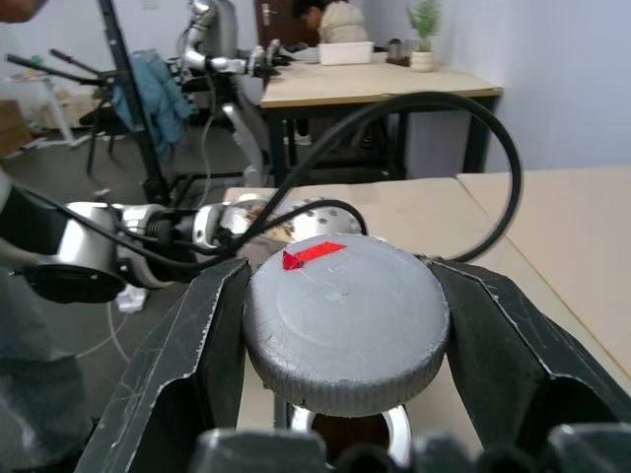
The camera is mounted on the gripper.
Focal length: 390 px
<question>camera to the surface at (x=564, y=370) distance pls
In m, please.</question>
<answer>0.060 m.</answer>
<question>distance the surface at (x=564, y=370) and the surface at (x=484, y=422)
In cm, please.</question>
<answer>2.1 cm.</answer>
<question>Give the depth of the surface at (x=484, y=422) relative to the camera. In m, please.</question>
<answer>0.074 m.</answer>
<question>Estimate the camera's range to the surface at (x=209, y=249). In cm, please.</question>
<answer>30.7 cm.</answer>
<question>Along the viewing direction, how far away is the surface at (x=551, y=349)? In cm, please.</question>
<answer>6.3 cm.</answer>
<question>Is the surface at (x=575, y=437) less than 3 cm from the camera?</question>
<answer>No.</answer>
